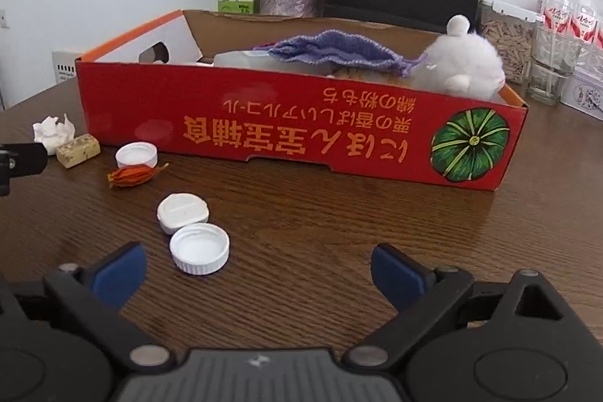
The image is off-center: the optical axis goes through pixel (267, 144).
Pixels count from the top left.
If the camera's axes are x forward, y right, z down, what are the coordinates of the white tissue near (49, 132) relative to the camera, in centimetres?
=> 26.2, -16.8, -2.1
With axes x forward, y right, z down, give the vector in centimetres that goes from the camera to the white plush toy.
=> 19.7, 12.1, -5.7
